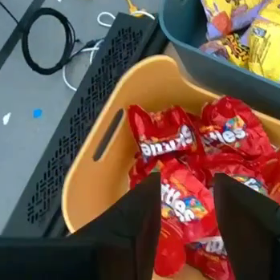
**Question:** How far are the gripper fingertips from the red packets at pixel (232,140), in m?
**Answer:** The fingertips are 0.111 metres from the red packets at pixel (232,140).

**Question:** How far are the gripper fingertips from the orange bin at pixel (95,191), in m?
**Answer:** The fingertips are 0.118 metres from the orange bin at pixel (95,191).

